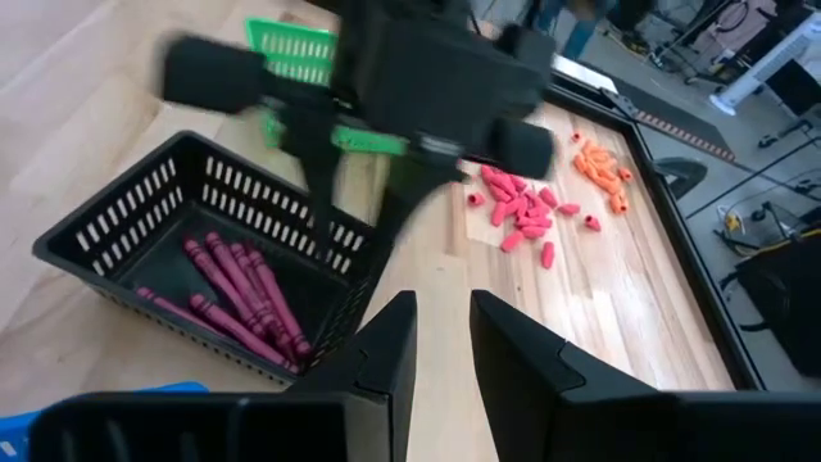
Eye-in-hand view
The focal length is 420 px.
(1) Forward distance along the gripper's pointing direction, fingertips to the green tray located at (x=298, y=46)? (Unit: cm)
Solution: 33.7
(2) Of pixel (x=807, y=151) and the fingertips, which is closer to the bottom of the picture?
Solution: The fingertips.
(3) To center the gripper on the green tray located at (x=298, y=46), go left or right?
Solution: left
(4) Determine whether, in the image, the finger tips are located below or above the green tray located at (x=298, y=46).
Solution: Below.
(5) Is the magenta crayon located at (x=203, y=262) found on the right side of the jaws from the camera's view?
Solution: Nope.
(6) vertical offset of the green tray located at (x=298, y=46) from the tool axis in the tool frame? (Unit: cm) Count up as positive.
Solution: 8.5
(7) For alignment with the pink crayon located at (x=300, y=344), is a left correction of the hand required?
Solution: Yep.
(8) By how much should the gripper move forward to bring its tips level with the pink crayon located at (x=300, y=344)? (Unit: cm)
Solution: 12.4
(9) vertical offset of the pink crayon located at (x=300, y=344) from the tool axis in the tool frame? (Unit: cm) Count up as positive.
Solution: -10.1
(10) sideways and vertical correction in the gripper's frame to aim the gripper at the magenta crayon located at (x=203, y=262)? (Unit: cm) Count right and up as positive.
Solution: -14.4, -5.5
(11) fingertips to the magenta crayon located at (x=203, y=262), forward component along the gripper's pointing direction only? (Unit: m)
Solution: 0.147
